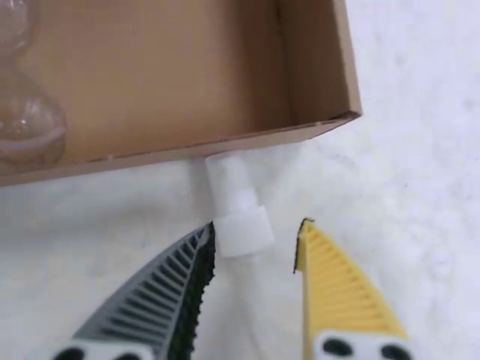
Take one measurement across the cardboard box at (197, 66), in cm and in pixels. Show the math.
Physical size ≈ 13.1 cm
Edges: (45, 89), (351, 44)
Apparent size = sqrt((351 - 45)^2 + (89 - 44)^2) = 309 px
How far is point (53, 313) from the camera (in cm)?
15.3
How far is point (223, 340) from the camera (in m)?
0.160
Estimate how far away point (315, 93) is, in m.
0.145
